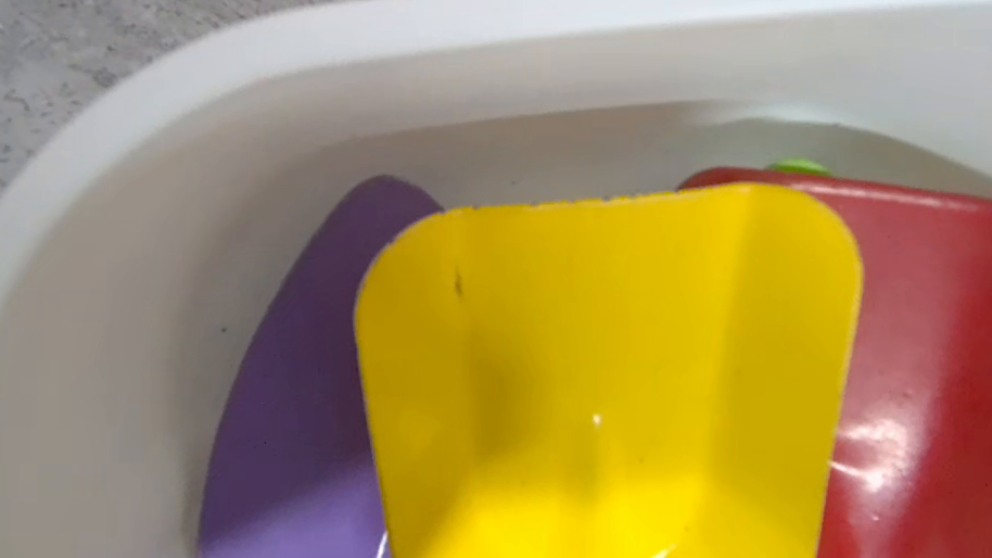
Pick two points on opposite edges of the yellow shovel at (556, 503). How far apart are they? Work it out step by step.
True size ≈ 6.9 cm
Edges: (387, 519), (827, 480)
Size in pixels = √((827 - 387)² + (519 - 480)²) = 442 px
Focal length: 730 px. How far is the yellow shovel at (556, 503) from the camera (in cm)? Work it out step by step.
Distance from the camera = focal length · true size / size in pixels = 730 · 6.9 / 442 = 11.4 cm
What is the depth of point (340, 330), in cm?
11.6
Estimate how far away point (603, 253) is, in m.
0.109
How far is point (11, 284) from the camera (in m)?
0.071
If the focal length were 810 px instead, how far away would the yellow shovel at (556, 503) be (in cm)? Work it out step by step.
Distance from the camera = focal length · true size / size in pixels = 810 · 6.9 / 442 = 12.6 cm
